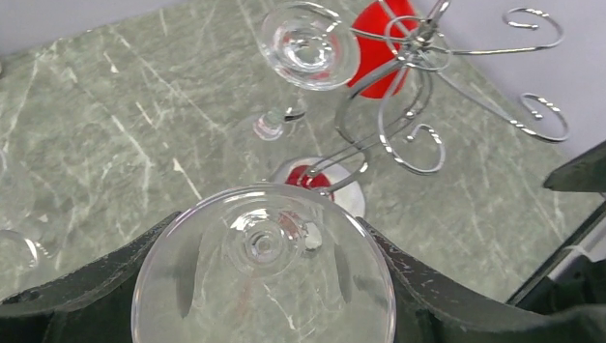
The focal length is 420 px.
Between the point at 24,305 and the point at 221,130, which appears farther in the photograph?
the point at 221,130

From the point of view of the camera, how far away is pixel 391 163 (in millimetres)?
674

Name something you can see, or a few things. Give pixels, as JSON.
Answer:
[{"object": "wine glass rack", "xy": [419, 42]}, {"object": "clear wine glass", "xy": [263, 307]}, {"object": "clear hanging glass", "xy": [308, 44]}]

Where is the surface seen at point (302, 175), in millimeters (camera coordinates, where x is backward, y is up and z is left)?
(-592, -5, 2)

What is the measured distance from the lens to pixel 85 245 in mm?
500

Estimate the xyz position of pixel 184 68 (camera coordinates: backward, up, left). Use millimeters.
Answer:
(-663, 166, 191)

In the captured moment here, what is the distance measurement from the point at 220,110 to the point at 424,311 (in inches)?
23.76

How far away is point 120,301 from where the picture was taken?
7.8cm

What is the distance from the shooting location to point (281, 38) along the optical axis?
270mm

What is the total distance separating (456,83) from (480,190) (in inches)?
8.90

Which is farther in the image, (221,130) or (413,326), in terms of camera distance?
(221,130)

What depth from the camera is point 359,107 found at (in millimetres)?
713

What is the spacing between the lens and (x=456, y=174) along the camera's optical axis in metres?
0.696

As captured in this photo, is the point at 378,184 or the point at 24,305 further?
the point at 378,184

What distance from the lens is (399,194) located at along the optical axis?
64.8cm

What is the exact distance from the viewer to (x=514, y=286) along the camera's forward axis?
0.620m

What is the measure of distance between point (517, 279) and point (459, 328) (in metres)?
0.664

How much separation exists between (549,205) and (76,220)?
2.390 feet
